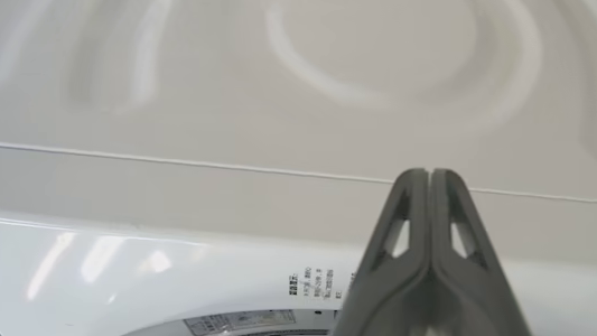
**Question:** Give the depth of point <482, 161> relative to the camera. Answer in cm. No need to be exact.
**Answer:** 33

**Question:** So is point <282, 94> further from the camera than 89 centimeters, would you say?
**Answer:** no

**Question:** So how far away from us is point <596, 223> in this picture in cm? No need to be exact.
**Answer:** 30

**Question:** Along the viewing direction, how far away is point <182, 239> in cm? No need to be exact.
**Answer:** 31

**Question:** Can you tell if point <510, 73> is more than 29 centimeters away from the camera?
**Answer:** yes

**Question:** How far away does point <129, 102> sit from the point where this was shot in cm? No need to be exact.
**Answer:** 37

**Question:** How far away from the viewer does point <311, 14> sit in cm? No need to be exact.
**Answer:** 43

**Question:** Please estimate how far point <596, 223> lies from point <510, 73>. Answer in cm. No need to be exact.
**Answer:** 13

